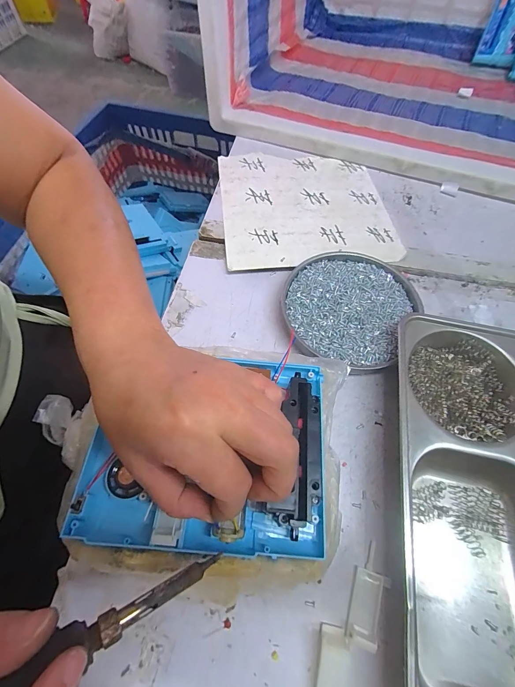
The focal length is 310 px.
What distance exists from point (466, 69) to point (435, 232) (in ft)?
1.512

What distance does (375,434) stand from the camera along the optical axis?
271 mm

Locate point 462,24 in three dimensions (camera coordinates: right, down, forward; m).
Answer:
(0.393, -0.611, 0.592)

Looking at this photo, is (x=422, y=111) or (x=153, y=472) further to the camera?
(x=422, y=111)

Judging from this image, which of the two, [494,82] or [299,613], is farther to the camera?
[494,82]

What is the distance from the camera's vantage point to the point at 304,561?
193 millimetres

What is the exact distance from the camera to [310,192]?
1.369ft

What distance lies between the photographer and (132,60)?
210.0 centimetres

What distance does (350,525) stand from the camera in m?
0.236

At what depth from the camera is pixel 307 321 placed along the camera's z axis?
31.0 centimetres

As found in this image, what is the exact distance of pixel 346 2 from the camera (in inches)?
23.96

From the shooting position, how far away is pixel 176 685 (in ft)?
0.627

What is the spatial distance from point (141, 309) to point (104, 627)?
0.170 meters

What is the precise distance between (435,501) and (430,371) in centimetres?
10.6

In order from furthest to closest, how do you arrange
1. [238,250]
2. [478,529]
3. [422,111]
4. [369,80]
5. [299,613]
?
[369,80] > [422,111] > [238,250] > [478,529] > [299,613]

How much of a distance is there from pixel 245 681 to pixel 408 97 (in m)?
0.761

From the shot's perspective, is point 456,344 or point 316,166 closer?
point 456,344

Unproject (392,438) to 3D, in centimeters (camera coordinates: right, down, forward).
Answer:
(11.7, 8.3, 26.9)

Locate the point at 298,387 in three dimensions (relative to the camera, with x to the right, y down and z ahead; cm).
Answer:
(3.1, 3.3, 23.1)

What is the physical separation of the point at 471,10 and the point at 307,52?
0.304 m

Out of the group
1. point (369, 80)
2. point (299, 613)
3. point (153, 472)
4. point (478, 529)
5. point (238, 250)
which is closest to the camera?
point (153, 472)

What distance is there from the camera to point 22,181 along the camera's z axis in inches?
9.12

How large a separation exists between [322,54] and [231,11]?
1.015 ft
